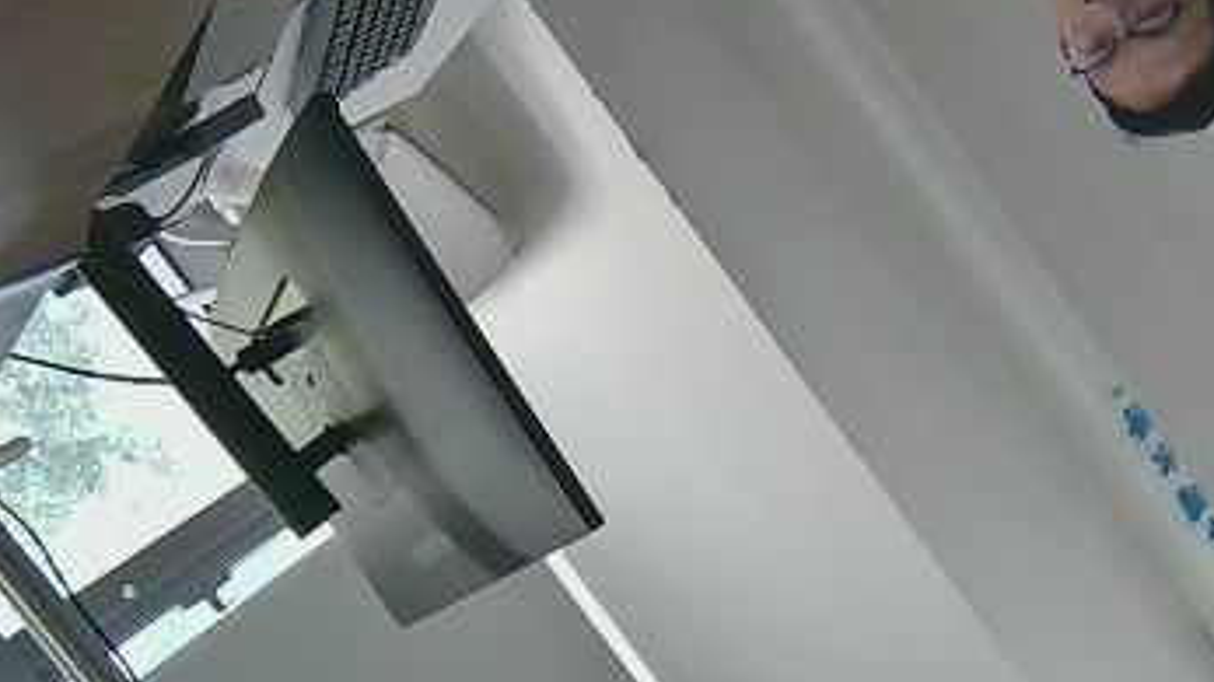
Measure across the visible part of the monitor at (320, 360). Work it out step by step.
True size ≈ 31.5 cm
Edges: (238, 232), (469, 591)
Apparent size = √((469 - 238)² + (591 - 232)²) = 427 px
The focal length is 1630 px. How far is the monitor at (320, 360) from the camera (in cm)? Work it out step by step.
Distance from the camera = focal length × true size / apparent size = 1630 × 31.5 / 427 = 120.2 cm
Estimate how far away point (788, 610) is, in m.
2.676
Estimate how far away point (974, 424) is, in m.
2.502
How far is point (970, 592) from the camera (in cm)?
242.8
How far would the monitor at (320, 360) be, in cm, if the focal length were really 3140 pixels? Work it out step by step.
Distance from the camera = focal length × true size / apparent size = 3140 × 31.5 / 427 = 231.6 cm
